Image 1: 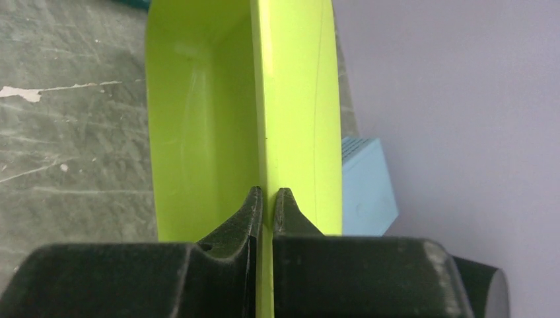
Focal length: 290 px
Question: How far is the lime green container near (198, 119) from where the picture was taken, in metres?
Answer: Around 0.320 m.

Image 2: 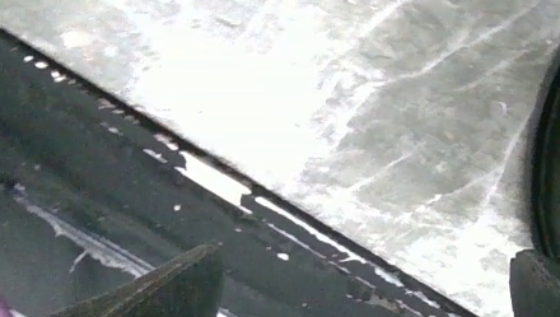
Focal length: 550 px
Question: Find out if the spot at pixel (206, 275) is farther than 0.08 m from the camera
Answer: yes

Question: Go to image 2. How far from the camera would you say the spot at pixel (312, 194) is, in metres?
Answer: It's roughly 0.257 m from the lens.

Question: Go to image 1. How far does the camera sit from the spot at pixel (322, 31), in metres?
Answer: 0.182 m or so.

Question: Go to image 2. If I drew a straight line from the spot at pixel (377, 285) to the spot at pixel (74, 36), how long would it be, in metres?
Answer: They're about 0.175 m apart.

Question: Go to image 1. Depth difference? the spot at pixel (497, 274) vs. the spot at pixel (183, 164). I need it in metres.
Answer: That's about 0.146 m.

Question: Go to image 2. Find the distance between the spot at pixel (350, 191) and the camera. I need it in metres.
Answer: It's 0.253 m away.

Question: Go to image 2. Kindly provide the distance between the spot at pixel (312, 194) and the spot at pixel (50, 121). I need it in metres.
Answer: Close to 0.122 m.

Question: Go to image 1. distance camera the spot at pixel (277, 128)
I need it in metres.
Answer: 0.140 m from the camera.

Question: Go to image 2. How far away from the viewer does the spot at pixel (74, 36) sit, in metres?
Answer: The depth is 0.264 m.

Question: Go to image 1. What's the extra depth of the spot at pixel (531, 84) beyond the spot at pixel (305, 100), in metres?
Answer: 0.311 m behind.

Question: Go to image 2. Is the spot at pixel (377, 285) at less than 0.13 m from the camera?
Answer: no

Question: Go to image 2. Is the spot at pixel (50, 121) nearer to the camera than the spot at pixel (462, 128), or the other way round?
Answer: The closer one is the spot at pixel (462, 128).

